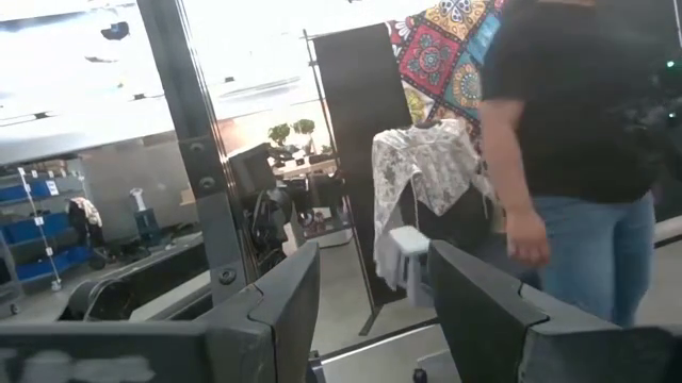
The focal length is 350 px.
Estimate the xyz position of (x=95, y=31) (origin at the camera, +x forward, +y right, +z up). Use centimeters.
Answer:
(399.1, -286.9, 189.8)

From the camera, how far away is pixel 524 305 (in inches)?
2.56

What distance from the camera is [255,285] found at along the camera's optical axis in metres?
0.073

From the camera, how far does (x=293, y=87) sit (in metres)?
3.475

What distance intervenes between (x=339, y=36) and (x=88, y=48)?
3672 millimetres

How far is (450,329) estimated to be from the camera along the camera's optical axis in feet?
0.294

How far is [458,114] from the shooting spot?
6.746ft

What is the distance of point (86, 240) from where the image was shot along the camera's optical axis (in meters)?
4.694

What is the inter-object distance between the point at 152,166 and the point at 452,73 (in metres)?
4.286

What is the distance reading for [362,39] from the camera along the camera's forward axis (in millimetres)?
2037

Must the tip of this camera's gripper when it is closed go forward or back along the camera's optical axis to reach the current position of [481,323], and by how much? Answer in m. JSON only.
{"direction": "back", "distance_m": 0.035}

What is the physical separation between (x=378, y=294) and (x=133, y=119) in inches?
164.23

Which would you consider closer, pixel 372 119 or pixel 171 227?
pixel 372 119

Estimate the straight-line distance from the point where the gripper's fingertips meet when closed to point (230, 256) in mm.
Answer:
115

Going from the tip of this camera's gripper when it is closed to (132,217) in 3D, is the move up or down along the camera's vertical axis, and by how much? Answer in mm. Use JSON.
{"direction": "down", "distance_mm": 308}

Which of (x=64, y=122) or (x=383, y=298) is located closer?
(x=383, y=298)

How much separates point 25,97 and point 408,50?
16.343 ft

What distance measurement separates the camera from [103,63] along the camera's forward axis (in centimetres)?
412.1

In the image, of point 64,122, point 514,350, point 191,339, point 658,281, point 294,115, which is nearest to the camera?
point 191,339

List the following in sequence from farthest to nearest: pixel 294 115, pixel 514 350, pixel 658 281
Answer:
pixel 294 115, pixel 658 281, pixel 514 350

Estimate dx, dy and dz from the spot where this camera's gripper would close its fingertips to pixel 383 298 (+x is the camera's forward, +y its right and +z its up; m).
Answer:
(2.375, 0.284, -0.729)

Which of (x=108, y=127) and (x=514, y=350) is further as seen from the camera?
(x=108, y=127)

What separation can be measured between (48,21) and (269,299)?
546.4cm

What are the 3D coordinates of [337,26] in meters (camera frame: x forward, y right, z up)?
(2.050, -0.028, 0.999)

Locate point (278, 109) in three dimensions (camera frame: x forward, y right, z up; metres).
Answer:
(3.502, -0.639, 0.861)

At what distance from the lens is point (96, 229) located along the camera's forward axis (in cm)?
472.8

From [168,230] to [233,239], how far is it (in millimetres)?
5281
